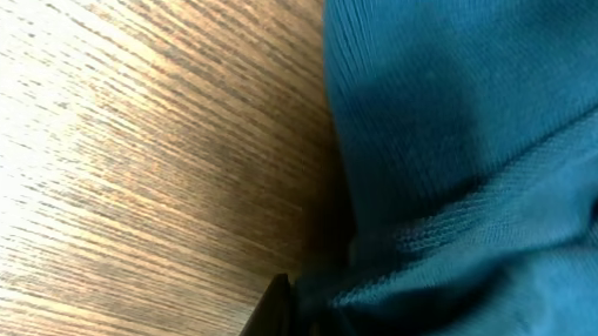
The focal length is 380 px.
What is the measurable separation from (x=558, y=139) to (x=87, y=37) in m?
0.109

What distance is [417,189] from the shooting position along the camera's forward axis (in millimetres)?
93

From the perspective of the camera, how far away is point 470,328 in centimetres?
11.3

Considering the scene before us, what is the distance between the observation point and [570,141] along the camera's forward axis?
0.094 metres

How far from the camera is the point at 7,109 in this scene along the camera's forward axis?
0.077 metres

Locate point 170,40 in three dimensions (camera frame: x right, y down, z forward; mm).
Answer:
(-27, -26, 78)

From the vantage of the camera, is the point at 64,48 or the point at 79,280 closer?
the point at 64,48

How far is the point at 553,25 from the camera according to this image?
0.285 ft

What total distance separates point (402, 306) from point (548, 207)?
49mm

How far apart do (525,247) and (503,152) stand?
3.4cm

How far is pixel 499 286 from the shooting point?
11.0 centimetres

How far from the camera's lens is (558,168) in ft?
0.322

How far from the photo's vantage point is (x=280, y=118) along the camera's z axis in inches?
3.56

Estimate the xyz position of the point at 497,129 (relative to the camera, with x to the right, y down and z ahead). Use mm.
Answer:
(48, -9, 91)

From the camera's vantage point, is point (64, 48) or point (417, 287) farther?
point (417, 287)

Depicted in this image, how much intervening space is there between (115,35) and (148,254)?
0.173 ft

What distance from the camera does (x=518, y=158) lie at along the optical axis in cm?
9.3

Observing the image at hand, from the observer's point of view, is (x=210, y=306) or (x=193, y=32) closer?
(x=193, y=32)

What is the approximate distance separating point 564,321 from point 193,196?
4.89 inches

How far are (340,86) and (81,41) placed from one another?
5.5cm

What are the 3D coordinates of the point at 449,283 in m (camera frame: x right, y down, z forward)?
(0.042, 0.032, 0.107)
